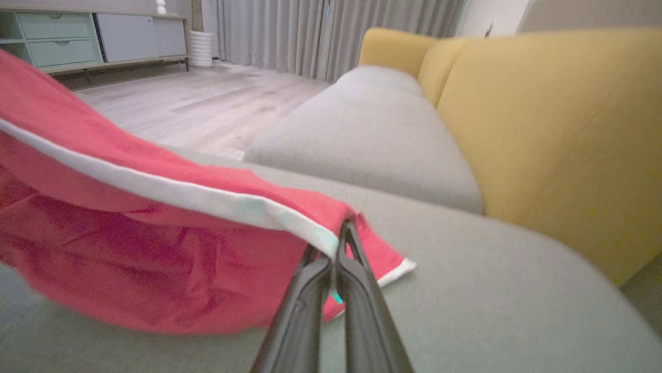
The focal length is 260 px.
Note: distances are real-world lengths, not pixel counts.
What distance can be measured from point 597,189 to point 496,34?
1698 mm

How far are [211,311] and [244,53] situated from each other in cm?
398.9

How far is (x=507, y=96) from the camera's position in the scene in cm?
62.2

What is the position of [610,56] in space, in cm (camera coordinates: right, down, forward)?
(43.6, -23.5, 36.9)

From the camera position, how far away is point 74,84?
175.9cm

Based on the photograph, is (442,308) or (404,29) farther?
(404,29)

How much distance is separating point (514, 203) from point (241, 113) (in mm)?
1716

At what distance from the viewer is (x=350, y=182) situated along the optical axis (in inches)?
21.56

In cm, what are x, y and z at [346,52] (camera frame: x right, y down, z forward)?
(18.8, -192.7, 314.8)

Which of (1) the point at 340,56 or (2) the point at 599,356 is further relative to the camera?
(1) the point at 340,56

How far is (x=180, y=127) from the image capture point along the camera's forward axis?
141.8cm

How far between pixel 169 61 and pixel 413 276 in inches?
140.28

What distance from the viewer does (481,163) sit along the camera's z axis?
0.653m

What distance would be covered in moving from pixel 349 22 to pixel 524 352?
3.616 m

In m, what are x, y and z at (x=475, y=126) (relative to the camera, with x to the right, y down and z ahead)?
(0.436, -0.245, 0.764)

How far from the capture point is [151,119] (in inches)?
57.19

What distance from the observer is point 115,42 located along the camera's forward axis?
70.78 inches

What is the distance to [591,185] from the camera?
1.356 ft

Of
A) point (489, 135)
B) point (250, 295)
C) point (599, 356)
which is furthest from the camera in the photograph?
point (489, 135)

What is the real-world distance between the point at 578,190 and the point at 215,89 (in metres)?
2.438

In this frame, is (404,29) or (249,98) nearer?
(249,98)

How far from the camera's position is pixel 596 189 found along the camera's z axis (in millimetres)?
414

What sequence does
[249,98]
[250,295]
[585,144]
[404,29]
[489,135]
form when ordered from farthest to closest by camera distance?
[404,29], [249,98], [489,135], [585,144], [250,295]
